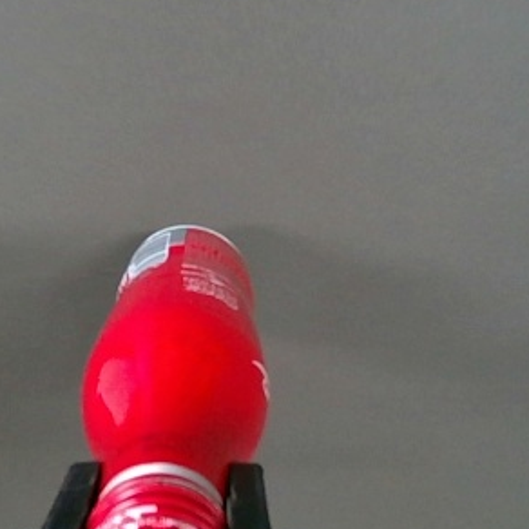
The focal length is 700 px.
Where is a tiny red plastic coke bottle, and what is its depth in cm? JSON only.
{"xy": [174, 379], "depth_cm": 15.5}
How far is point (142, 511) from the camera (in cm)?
11.4
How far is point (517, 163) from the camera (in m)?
0.318
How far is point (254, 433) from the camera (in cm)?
16.6
